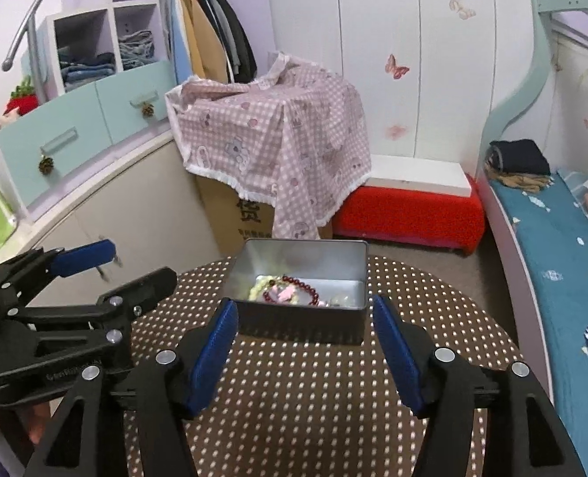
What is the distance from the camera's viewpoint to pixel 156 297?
0.431 ft

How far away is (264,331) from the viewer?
28.0 centimetres

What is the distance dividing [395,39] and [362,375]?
1.41 meters

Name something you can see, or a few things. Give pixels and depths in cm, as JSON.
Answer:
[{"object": "cloth-draped box", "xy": [237, 217], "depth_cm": 106.8}, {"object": "dotted round table", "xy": [307, 407], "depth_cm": 22.2}]

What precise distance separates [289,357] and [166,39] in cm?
118.7

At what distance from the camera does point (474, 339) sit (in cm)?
24.3

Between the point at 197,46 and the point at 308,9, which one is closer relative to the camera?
the point at 197,46

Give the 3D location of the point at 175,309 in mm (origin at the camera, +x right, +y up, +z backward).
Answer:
(-160, -95, -336)

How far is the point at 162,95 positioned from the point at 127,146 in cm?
25.6

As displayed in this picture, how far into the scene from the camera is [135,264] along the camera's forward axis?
802mm

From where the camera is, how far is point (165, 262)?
942 millimetres

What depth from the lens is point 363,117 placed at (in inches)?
48.45

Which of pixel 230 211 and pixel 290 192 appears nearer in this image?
pixel 290 192

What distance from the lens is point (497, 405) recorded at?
0.05 m

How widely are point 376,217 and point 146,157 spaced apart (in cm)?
103.2

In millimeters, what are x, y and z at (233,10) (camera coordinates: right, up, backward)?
(-326, 1196, -1035)

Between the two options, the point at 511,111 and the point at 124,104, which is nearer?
the point at 124,104

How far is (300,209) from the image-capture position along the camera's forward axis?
32.54 inches
